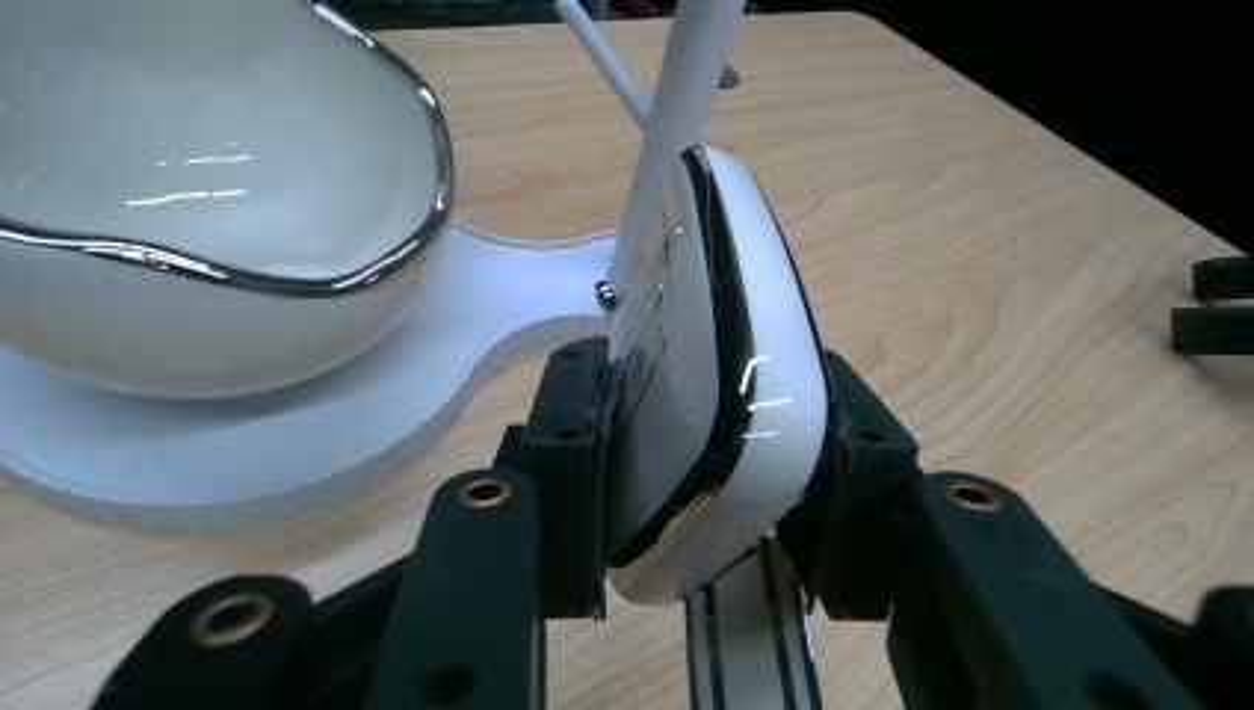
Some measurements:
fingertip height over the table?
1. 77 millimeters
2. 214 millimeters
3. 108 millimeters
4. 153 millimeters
3. 108 millimeters
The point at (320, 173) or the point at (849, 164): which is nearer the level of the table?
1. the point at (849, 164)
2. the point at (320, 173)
1. the point at (849, 164)
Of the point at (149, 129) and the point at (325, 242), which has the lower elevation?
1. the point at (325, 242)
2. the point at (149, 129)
1. the point at (325, 242)
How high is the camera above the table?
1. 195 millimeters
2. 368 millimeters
1. 195 millimeters
